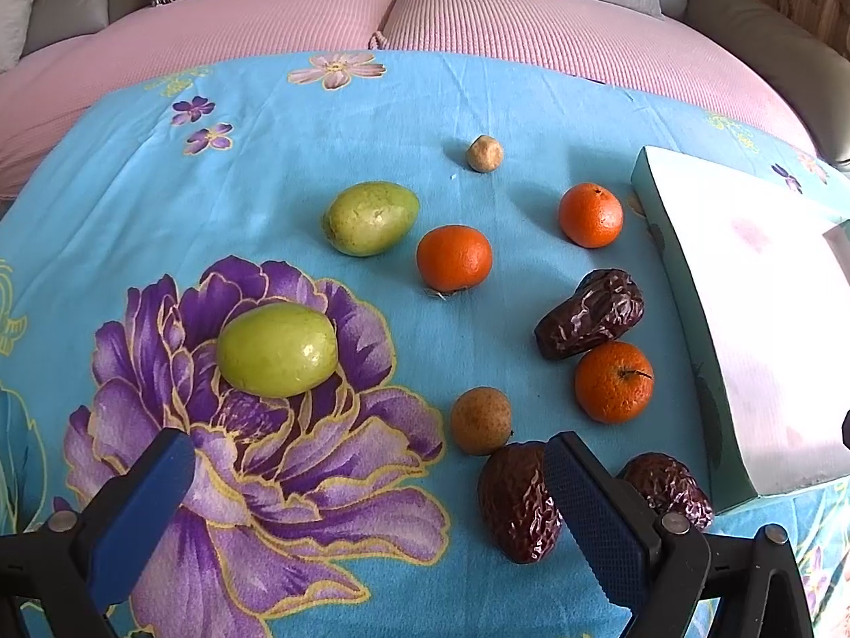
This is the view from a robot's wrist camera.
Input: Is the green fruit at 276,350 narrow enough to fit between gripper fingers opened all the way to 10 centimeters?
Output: Yes
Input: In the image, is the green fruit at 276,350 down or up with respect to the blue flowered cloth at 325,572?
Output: up
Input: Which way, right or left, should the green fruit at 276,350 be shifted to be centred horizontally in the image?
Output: right
